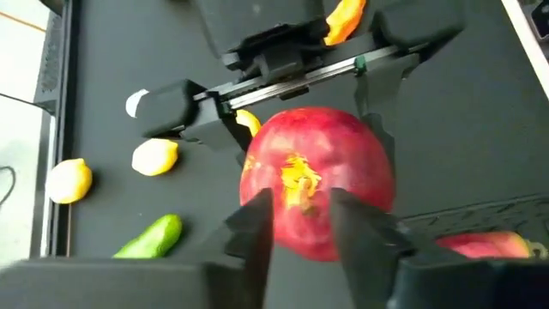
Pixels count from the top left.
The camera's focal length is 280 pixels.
**How far does the arm still need to advance before the fingertips are even with the apple at [302, 218]?**
0.9cm

**wrist cam: the apple at [302, 218] above or below the jaws' center line, how far**
1.2cm down

